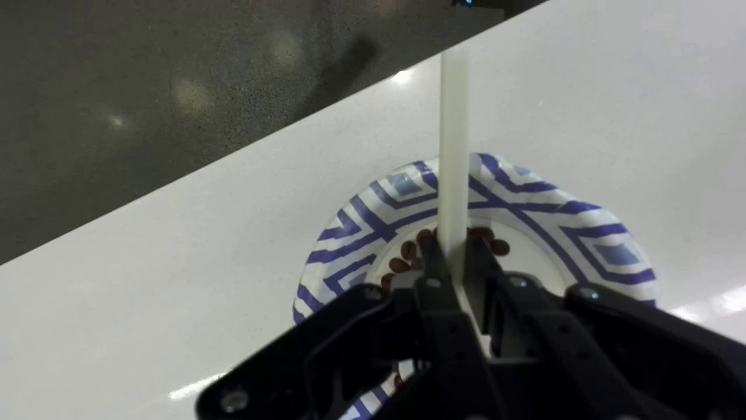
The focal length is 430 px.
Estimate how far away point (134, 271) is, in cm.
24.3
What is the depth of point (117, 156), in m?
1.257
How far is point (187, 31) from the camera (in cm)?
122.4
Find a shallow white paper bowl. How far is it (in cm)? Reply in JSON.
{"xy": [606, 256], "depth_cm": 16.7}
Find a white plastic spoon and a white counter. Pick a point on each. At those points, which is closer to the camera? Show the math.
White plastic spoon: pixel (453, 145), depth ≈ 15.0 cm
White counter: pixel (204, 233), depth ≈ 23.4 cm
Compare the depths: 15.0 < 23.4
Closer to the camera: white plastic spoon
